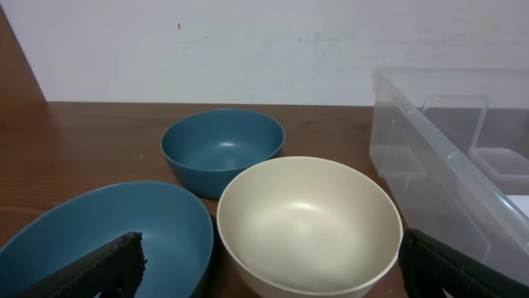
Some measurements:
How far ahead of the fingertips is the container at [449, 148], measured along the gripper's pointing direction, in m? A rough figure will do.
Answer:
Around 0.12 meters forward.
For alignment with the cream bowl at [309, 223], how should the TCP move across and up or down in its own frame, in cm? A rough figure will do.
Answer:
Go 5 centimeters right and 15 centimeters down.
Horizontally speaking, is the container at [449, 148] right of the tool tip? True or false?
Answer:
True.
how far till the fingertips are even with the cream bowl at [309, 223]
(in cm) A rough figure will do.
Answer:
Approximately 17 centimeters.
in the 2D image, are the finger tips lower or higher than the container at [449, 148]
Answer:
The finger tips are lower in the 2D image.
